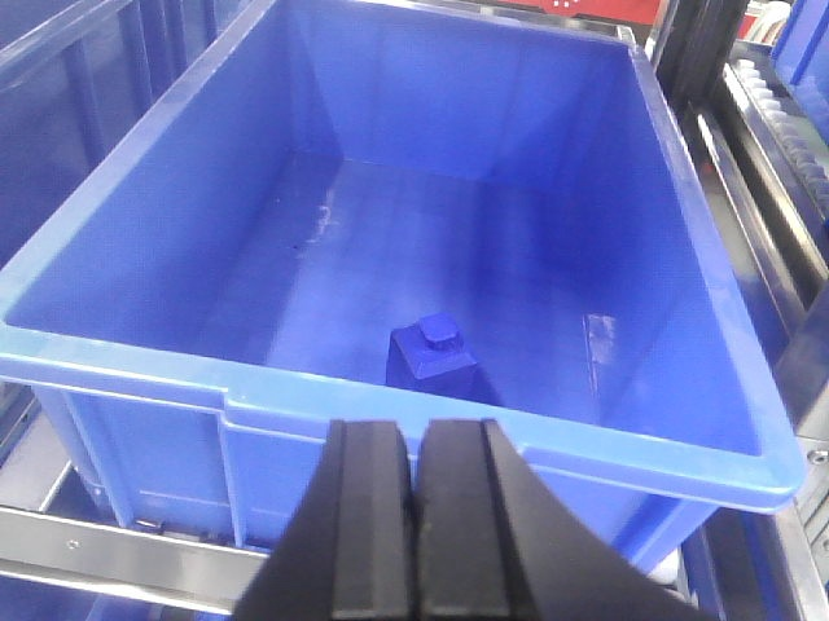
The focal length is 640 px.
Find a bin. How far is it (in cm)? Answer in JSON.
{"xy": [360, 168], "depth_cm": 69.2}
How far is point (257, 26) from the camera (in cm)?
53.8
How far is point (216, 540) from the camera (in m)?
0.379
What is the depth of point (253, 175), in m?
0.577
